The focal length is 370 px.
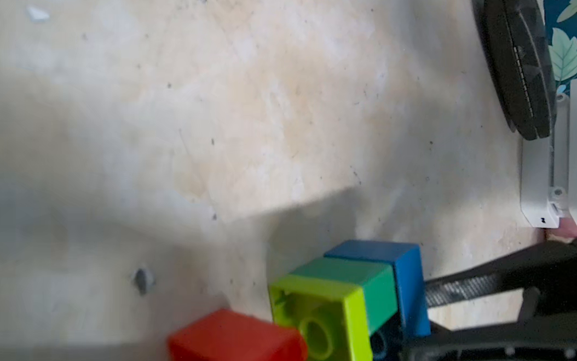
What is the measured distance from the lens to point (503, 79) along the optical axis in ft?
1.079

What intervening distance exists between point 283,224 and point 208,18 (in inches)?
2.67

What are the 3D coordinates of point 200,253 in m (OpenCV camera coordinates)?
(-0.026, 0.020, 0.106)

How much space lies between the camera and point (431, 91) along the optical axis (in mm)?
236

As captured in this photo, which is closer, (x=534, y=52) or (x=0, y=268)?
(x=0, y=268)

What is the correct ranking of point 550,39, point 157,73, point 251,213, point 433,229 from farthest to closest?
point 550,39, point 433,229, point 251,213, point 157,73

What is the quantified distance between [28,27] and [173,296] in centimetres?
6.9

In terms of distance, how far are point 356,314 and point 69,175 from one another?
0.081m

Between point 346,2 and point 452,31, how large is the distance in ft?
0.463

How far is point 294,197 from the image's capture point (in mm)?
136

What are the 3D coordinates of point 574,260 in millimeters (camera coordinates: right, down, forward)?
(109, 29, 142)

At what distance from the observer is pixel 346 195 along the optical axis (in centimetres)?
16.1

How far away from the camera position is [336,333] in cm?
10.2

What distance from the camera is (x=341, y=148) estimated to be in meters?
0.160

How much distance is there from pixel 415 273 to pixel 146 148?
0.328ft

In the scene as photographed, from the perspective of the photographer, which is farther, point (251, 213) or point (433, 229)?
point (433, 229)

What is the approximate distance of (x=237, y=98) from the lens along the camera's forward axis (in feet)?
0.392

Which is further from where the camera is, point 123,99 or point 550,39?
point 550,39

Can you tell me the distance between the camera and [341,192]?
0.517 feet

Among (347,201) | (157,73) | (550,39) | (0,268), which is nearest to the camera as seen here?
(0,268)

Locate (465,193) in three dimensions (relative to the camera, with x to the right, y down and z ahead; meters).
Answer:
(0.129, 0.009, 0.271)

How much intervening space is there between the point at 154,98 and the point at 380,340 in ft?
0.348

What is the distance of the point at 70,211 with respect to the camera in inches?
3.27
